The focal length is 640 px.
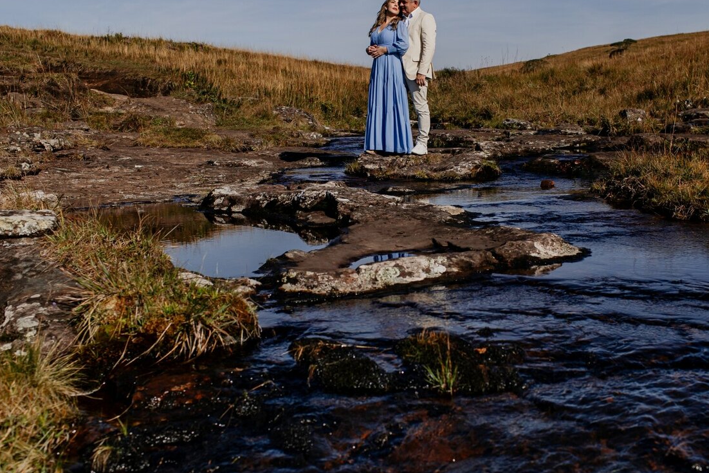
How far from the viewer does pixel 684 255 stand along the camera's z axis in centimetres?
563

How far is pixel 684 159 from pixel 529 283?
581 cm

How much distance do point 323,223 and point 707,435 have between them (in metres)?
5.31

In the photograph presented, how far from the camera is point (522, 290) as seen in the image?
479 cm

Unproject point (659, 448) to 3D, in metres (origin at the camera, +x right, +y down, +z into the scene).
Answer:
(1.27, 0.88, 2.61)

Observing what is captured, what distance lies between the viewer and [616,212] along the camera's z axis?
25.7 ft

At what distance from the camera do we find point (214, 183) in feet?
36.1

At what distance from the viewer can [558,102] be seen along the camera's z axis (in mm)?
21081

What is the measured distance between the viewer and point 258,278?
5.25 m

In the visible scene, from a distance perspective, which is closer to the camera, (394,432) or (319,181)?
(394,432)

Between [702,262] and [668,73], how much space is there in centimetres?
1759

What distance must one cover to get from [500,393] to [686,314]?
173 cm

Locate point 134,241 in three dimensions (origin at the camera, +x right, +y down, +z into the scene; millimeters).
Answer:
(-1696, 38, 5094)

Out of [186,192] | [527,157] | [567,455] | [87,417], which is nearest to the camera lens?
[567,455]

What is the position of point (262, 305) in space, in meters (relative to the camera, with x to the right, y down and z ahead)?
(-0.65, 0.49, 4.67)

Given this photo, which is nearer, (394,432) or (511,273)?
(394,432)

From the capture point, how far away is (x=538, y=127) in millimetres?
18210

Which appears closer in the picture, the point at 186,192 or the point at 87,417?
the point at 87,417

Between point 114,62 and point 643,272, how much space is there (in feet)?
76.9

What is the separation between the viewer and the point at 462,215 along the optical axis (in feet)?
24.1

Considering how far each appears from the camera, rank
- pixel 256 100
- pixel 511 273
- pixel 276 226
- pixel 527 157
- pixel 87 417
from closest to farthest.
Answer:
pixel 87 417, pixel 511 273, pixel 276 226, pixel 527 157, pixel 256 100

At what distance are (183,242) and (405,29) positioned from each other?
6.17 m

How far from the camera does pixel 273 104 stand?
2216 centimetres
